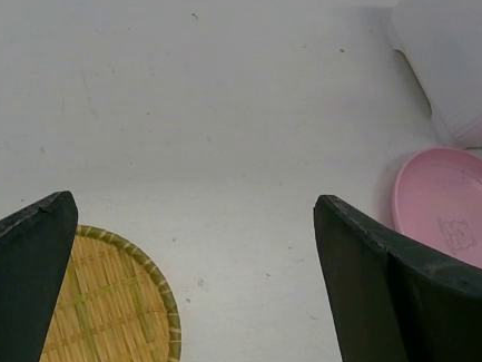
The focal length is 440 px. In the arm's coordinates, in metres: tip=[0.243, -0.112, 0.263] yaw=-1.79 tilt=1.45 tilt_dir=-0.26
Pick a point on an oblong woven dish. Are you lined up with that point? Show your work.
Oblong woven dish: pixel (109, 361)
Where the gripper would land, going straight down: (115, 328)
Error right in the picture ~ -0.001 m
Error up in the picture ~ -0.023 m
Picture right, in the arm's axes = (cos(yaw), sin(yaw)) = (cos(-1.79), sin(-1.79)) = (-0.217, -0.976)
Picture up, in the arm's axes = (-sin(yaw), cos(yaw)) = (0.976, -0.217)
Move = error right * picture right + error up * picture up = -0.001 * (-0.217, -0.976) + (-0.023) * (0.976, -0.217) = (-0.022, 0.006) m
Target = tip + move = (0.243, -0.112) + (-0.022, 0.006) = (0.221, -0.106) m
Length of the move = sqrt((-0.022)**2 + 0.006**2) = 0.023 m
Lined up (within 0.02 m)? 0.023 >= 0.02, so no
